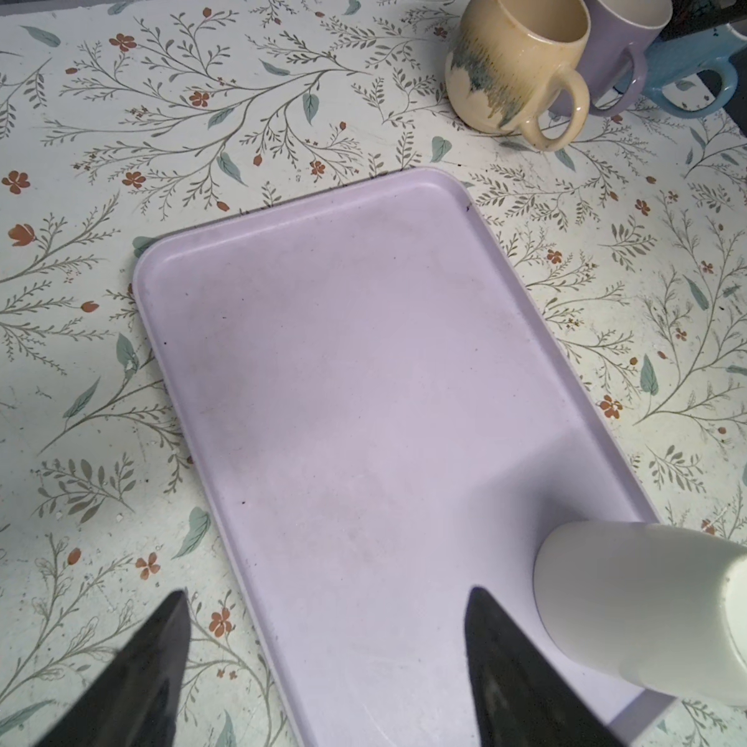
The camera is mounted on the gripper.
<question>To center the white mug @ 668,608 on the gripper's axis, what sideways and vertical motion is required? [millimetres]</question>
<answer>Right by 160 mm, then down by 90 mm</answer>
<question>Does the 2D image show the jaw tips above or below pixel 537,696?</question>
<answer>Above</answer>
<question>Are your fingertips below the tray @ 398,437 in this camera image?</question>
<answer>Yes</answer>
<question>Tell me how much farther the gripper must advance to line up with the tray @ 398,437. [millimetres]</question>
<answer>172 mm</answer>
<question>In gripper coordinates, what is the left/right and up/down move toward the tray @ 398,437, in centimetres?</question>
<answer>Right by 5.1 cm, then down by 7.4 cm</answer>
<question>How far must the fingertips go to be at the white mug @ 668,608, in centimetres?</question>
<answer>19.4 cm</answer>
